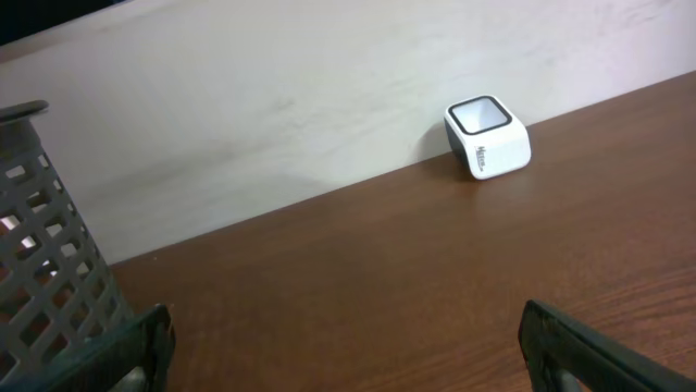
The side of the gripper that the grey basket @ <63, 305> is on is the left.
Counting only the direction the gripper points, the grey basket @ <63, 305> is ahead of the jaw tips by 13.4 cm.
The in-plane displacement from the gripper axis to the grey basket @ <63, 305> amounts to 22.0 cm left and 12.2 cm down.
